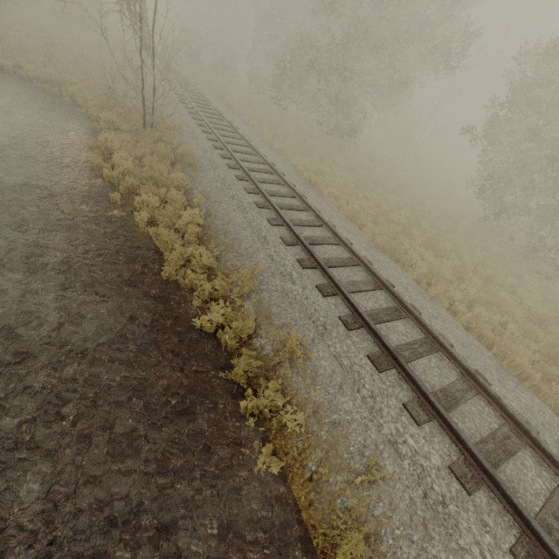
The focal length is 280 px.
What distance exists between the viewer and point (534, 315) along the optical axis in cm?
951

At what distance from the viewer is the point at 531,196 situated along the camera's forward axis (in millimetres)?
13164

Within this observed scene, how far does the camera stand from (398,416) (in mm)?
4617

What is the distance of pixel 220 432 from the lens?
14.1 feet

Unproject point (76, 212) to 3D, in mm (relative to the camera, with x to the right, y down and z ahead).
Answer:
(-5216, -1716, 7180)

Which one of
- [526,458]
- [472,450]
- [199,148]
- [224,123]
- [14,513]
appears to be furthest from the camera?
[224,123]

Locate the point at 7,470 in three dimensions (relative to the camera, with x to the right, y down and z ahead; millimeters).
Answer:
(-3238, 2271, 3326)

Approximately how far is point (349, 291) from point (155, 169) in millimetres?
7423

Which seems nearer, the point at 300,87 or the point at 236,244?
the point at 236,244

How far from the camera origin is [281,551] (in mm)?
3492

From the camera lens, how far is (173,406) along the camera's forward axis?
4375 millimetres

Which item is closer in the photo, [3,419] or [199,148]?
[3,419]

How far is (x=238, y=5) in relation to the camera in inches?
1372

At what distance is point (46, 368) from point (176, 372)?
1886 millimetres

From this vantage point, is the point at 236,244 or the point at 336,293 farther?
the point at 236,244

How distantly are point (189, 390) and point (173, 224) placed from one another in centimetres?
480

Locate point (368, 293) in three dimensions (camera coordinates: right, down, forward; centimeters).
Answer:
(224, 34, 707)

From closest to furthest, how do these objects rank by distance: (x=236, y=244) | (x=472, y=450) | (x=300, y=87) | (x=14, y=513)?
1. (x=14, y=513)
2. (x=472, y=450)
3. (x=236, y=244)
4. (x=300, y=87)

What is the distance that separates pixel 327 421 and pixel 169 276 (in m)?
4.48

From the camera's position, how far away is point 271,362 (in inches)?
200

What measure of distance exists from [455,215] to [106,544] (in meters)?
19.7
